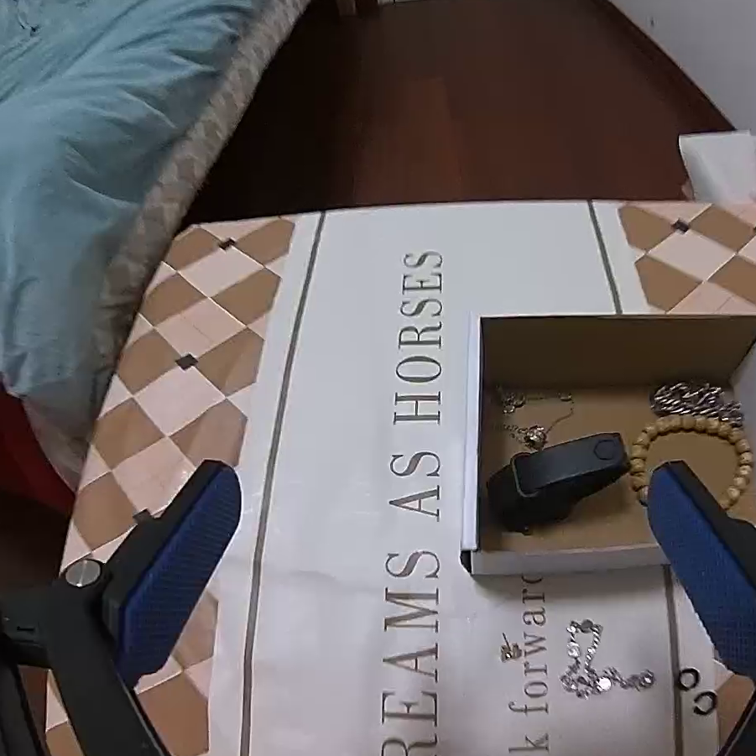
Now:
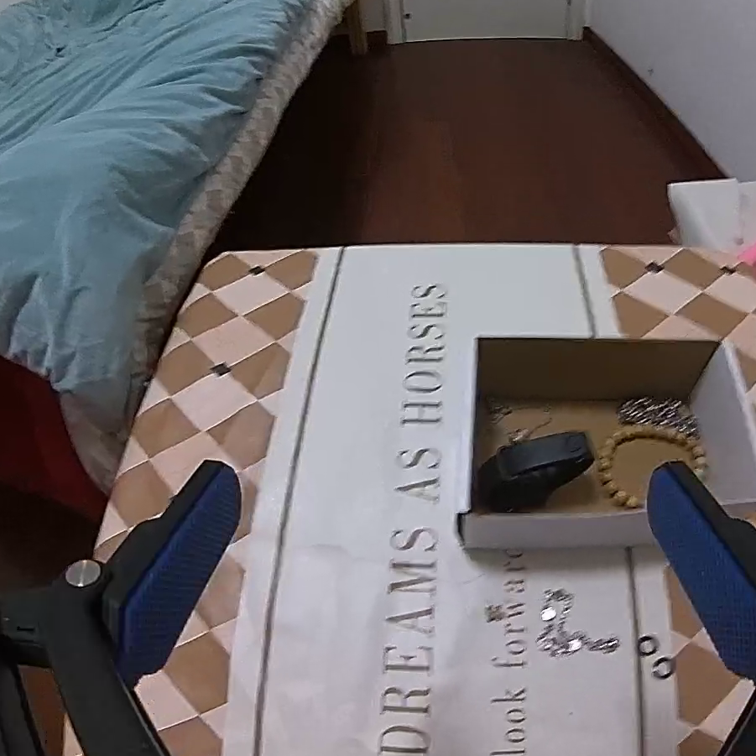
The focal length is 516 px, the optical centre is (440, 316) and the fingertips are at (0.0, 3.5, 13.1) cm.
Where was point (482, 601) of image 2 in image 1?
[495, 638]
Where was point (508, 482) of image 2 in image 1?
[526, 499]
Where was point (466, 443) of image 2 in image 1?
[472, 449]
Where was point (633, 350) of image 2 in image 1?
[667, 328]
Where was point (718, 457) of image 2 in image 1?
out of view
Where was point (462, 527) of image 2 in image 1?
[469, 558]
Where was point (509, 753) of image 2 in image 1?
out of view
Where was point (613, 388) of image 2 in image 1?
[644, 372]
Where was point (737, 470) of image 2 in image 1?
out of view
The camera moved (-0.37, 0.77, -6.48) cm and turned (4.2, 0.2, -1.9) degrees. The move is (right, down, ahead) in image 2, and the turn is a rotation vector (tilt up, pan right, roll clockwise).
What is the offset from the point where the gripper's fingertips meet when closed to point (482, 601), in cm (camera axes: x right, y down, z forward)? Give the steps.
Match in image 1: (495, 638)
Lens distortion: too large to triangulate
Depth ≈ 27.7 cm
Right of the camera ≈ 2.5 cm
Down from the camera ≈ 17.2 cm
From the fingertips = (right, down, depth) − fingertips = (2.5, 17.2, 27.7) − (0.0, 3.5, 13.1) = (2.5, 13.7, 14.6) cm
Between the fingers? no
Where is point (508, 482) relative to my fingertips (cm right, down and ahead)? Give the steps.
Match in image 1: (526, 499)
Lens distortion: small
With the camera's turn undone = (526, 499) rotated by (-4.2, -0.2, 1.9) degrees = (520, 546)
Disparity in y = 546 − 482 = 64 px
Pixels from centre = 546 − 316 = 230 px
Depth = (focal length × move down − pixels from centre × move ahead) / disparity = (516 × 0.77 − 230 × (-6.48)) / 64 = (397.32 − (-1490.4)) / 64 = 1887.72 / 64 = 29.5 cm
Right of the camera ≈ 4.1 cm
Down from the camera ≈ 9.9 cm
From the fingertips = (right, down, depth) − fingertips = (4.1, 9.9, 29.5) − (0.0, 3.5, 13.1) = (4.1, 6.4, 16.4) cm
Between the fingers? no
